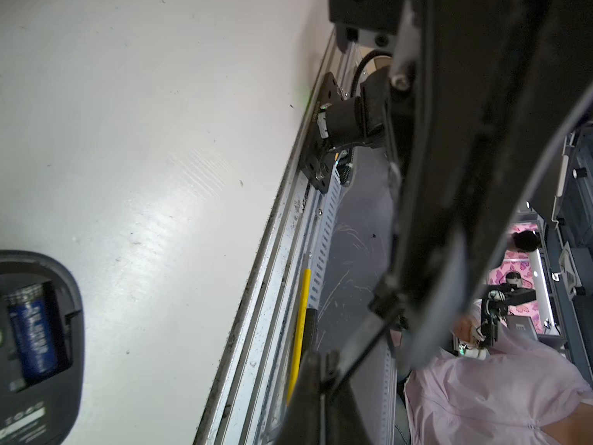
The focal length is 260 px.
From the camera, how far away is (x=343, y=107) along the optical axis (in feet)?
1.200

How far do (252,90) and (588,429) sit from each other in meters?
0.952

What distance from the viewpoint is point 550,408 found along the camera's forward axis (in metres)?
0.595

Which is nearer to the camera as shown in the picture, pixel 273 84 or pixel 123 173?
pixel 123 173

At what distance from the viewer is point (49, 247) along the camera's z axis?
0.154 m

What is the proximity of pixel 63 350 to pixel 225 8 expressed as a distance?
293 mm

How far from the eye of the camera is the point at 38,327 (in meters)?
0.130

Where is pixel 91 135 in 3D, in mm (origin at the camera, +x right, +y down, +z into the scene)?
(-124, -50, 172)

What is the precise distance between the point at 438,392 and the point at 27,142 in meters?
0.963

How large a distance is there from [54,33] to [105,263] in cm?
12.7

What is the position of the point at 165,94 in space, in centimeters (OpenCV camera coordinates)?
(-10.0, -9.3, 21.1)

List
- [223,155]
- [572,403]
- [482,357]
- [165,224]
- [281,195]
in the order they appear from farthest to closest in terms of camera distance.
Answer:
[482,357], [572,403], [281,195], [223,155], [165,224]

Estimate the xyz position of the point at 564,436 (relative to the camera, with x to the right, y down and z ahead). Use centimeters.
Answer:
(62.7, 46.8, 54.7)

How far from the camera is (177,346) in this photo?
0.207 metres

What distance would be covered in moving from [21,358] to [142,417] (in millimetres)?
91

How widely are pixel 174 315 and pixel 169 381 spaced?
0.043 meters

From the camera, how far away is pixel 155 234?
0.199m

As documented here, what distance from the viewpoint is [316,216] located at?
37.6cm

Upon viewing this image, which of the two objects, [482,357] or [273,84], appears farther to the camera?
[482,357]

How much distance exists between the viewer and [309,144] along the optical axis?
361 mm

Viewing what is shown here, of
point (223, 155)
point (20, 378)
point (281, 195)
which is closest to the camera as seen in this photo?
point (20, 378)

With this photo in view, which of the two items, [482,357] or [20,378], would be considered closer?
[20,378]

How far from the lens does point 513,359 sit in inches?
27.53
